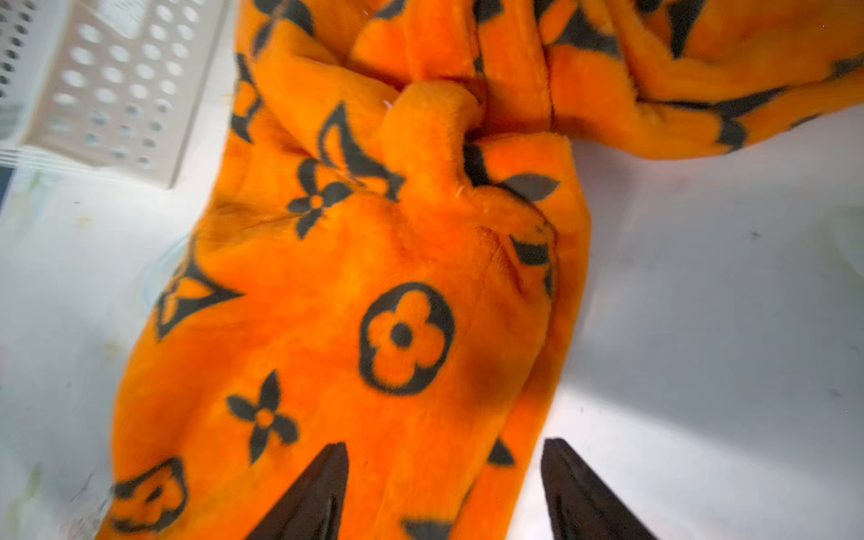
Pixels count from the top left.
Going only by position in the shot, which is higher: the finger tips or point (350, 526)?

the finger tips

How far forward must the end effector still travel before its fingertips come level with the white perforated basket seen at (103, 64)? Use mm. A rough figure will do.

176 millimeters

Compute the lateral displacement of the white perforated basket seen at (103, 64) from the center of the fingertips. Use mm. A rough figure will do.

left by 224 millimeters

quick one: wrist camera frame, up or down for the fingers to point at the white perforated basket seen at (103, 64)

up

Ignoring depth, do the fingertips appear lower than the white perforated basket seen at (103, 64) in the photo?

yes

